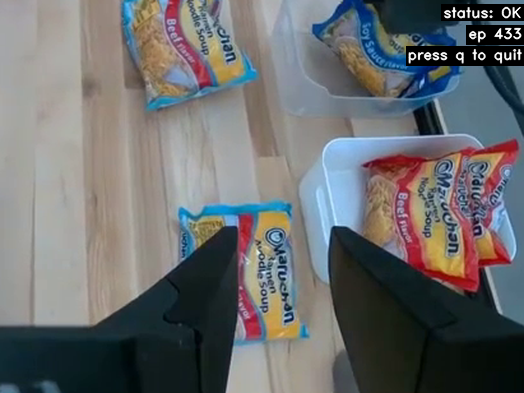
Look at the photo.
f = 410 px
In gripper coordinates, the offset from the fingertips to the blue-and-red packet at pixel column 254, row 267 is 0.006m to the left, 0.156m down and 0.228m forward.
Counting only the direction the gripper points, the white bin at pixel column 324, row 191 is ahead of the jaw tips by 0.262m.
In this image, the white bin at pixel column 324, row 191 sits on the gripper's right.
